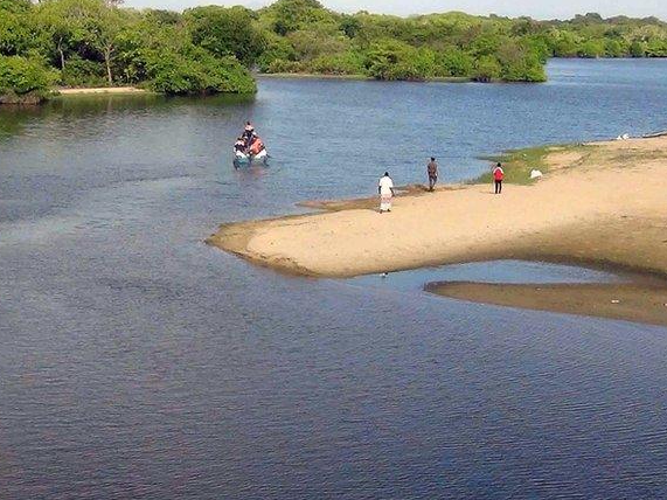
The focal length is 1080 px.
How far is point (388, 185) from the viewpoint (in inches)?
1316

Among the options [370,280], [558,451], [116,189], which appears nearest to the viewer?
[558,451]

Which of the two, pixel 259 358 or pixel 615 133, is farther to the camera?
pixel 615 133

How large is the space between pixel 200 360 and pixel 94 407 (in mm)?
2979

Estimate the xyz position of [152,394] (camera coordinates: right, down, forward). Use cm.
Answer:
(-322, 257, 1912)

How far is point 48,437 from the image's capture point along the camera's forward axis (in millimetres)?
17233

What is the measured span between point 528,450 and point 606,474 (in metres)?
1.28

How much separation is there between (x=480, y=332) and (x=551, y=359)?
78.2 inches

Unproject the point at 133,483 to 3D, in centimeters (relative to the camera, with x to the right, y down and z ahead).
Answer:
(-293, 342, 1578)

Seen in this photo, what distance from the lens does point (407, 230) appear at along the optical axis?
31.5 metres

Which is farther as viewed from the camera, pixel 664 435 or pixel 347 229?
pixel 347 229

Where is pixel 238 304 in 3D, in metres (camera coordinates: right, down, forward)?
(-2.16, 1.24, 24.72)

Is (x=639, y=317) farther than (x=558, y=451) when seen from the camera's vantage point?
Yes

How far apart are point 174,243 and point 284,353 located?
1053 cm

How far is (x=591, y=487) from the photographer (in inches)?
638

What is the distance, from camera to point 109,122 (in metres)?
67.3

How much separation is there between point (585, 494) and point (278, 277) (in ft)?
41.6

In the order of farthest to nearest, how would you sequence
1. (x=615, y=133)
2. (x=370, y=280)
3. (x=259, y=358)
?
(x=615, y=133)
(x=370, y=280)
(x=259, y=358)

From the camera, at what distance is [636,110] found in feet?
267

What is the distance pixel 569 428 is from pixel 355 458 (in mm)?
3852

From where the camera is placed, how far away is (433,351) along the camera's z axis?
21801 millimetres

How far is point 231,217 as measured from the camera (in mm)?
35344

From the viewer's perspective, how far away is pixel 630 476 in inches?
655
